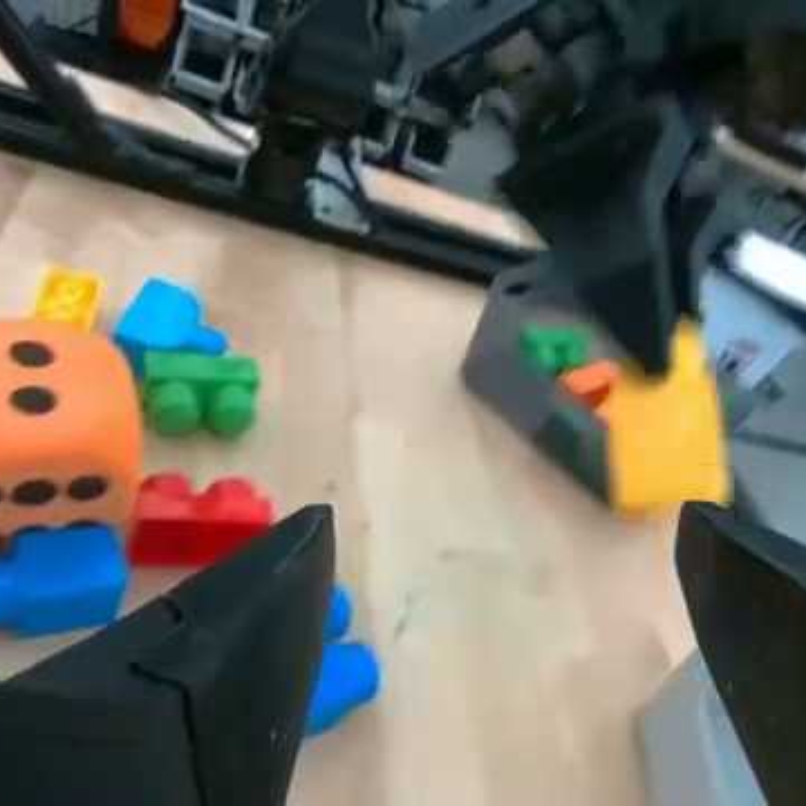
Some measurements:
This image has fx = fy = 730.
### Reading the photo right to left like a line of Arabic text, do you come to the orange die @ (23,388) after or before the photo's centre?
[a] before [b] after
b

### Reading the photo row by row from the top, which of the yellow block @ (666,451) or the long blue block @ (157,325) would you reach first?
[a] the yellow block [b] the long blue block
b

### When rendering a z-buffer whose values increase with distance from the camera, which has the larger value, the yellow block @ (666,451) or the long blue block @ (157,325)?
[a] the yellow block [b] the long blue block
b

### Which side edge, right or left, would the yellow block @ (666,451) leave the frame through if it took the longest horizontal path out?
[a] left [b] right
a

### If you flipped this picture across its horizontal axis, on which side of the yellow block @ (666,451) would the long blue block @ (157,325) be: right or left?
[a] left [b] right
a

### Suppose the robot wants the long blue block @ (157,325) dead centre in its view. Should it rotate the camera left or right?
[a] left [b] right
a

